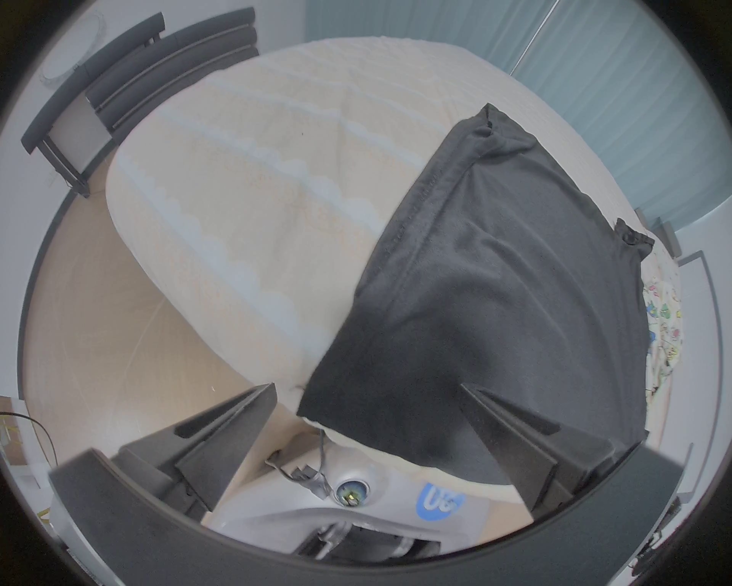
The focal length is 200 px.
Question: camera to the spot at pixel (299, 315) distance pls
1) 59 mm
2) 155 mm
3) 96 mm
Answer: 3)

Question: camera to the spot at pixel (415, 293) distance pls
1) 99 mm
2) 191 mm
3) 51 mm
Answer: 1)

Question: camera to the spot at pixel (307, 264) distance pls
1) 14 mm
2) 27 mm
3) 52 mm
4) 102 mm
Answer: 4)

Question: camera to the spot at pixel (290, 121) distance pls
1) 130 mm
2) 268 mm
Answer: 1)

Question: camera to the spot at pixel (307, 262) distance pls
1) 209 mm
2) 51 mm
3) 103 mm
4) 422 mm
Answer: 3)

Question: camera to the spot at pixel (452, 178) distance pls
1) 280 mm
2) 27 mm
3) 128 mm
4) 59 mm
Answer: 3)

